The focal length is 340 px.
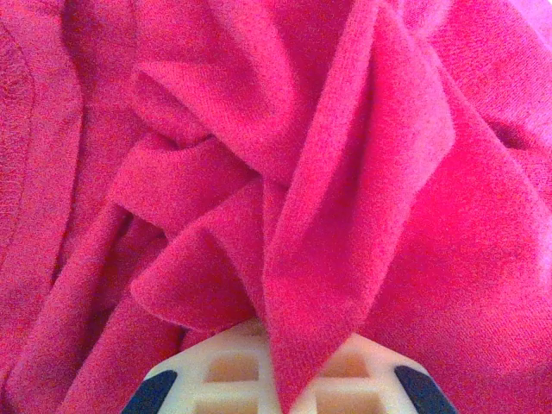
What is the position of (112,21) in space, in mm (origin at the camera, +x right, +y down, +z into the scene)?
(-49, -54, 97)

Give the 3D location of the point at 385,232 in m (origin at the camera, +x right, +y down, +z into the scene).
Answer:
(0.021, 0.005, 0.065)

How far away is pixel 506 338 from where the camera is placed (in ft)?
0.288

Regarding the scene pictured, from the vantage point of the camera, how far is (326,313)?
0.210 feet

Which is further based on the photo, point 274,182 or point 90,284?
point 90,284

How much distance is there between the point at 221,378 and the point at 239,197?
39 mm

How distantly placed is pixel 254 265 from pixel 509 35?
9.7cm

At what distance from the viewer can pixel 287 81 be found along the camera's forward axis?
77 millimetres

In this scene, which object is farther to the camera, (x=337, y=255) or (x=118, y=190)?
(x=118, y=190)

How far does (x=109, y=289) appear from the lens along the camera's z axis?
10.1cm

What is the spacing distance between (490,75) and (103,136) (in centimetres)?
11.6

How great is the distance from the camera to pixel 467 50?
0.310ft

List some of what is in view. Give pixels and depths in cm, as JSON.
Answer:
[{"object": "red cloth", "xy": [328, 259], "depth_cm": 6.9}]

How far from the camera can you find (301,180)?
6.5cm

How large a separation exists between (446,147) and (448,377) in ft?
0.204

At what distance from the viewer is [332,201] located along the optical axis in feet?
0.228

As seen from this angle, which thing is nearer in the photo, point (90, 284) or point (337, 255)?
point (337, 255)

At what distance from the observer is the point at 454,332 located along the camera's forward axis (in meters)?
0.087
